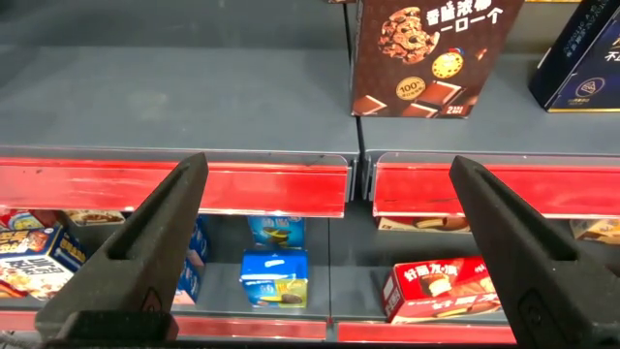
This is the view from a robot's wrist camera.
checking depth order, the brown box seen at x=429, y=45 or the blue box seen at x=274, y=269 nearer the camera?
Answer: The brown box, I think.
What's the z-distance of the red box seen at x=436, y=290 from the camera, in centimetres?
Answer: Close to 44.8 centimetres.
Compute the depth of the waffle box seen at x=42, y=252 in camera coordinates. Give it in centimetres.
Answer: About 42.4 centimetres from the camera.
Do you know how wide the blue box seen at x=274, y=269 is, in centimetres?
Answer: Close to 9.4 centimetres.
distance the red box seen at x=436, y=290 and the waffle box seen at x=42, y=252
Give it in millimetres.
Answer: Roughly 546 millimetres in a straight line.
